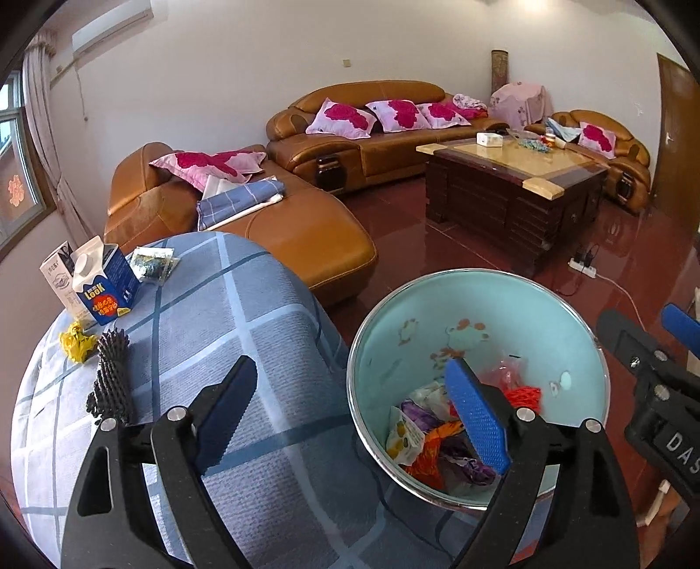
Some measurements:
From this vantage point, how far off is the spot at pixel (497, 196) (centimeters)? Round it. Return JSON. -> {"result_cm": 100}
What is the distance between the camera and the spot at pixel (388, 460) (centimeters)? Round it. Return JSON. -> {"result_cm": 14}
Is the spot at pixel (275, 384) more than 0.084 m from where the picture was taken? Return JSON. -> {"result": true}
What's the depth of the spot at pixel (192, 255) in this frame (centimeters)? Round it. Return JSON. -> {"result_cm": 34}
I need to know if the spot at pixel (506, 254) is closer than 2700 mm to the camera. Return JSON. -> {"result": true}
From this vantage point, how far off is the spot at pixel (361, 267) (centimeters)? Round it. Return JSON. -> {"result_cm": 82}
